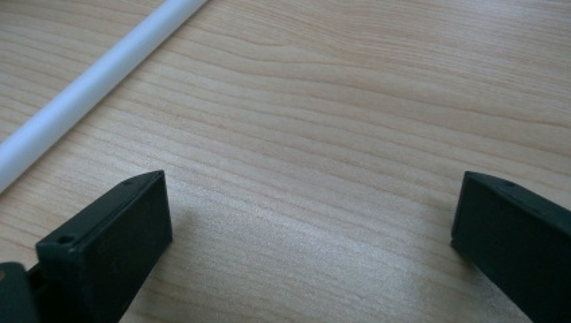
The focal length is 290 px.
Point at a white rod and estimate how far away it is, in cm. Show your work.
Location: (38, 133)
Opposite edges: (82, 74), (103, 96)
Size in the image = sqrt((103 - 82)^2 + (96 - 74)^2) = 30 px
True size: about 1.2 cm
Distance from the camera = focal length * true size / size in the image = 290 * 1.2 / 30 = 11.6 cm
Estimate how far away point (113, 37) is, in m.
0.14
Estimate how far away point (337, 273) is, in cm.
9.5
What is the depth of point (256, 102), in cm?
12.5
